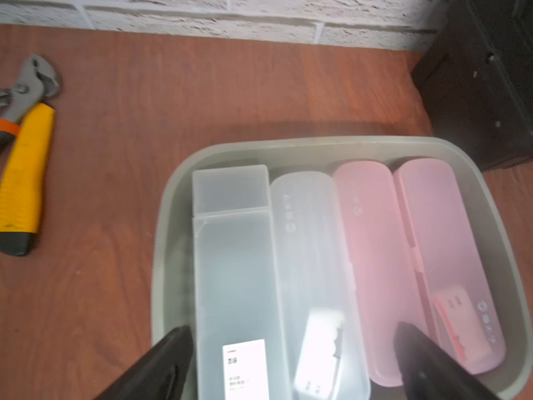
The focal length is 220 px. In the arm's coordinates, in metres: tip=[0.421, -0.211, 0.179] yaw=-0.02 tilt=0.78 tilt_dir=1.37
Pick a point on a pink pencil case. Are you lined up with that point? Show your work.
Pink pencil case: at (371, 259)
Going straight down, the gripper lands at: (275, 304)
Gap right in the image ≈ 0.105 m
Gap up in the image ≈ 0.038 m
Image right, in the arm's axes = (cos(yaw), sin(yaw)) = (cos(-0.02), sin(-0.02)) = (1.000, -0.020)
Image up, in the arm's axes = (-sin(yaw), cos(yaw)) = (0.020, 1.000)
Move = gap right · image right + gap up · image up = 0.105 · (1.000, -0.020) + 0.038 · (0.020, 1.000) = (0.106, 0.036) m
Target = tip + move = (0.421, -0.211) + (0.106, 0.036) = (0.527, -0.175) m
Length of the move = √(0.106² + 0.036²) = 0.112 m
Lined up (within 0.02 m)? 0.112 ≥ 0.02, so no
